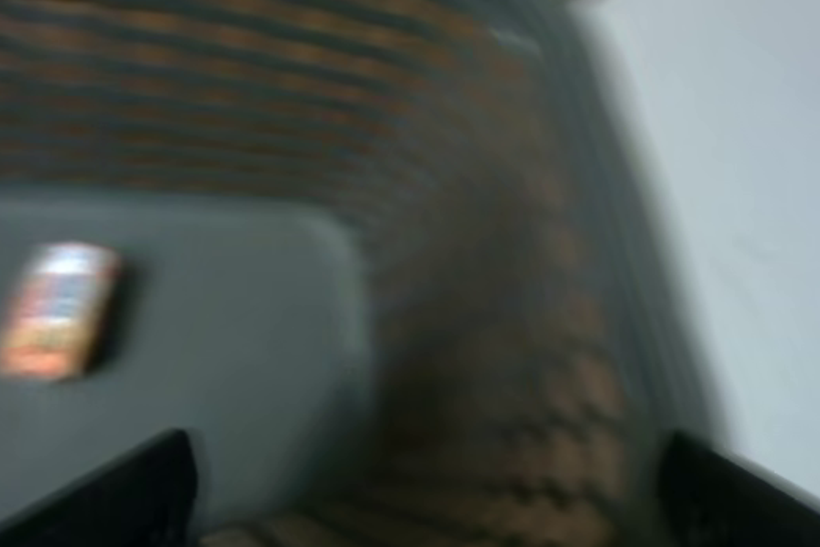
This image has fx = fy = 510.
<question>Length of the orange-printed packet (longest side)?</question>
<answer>around 9 cm</answer>
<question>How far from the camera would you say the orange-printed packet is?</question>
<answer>around 32 cm</answer>
